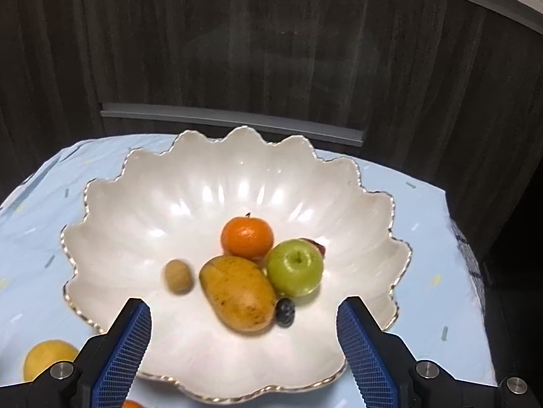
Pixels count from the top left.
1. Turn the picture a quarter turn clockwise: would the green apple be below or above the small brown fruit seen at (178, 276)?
below
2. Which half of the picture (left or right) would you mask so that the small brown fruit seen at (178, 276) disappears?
left
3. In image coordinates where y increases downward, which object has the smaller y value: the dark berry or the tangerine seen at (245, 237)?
the tangerine
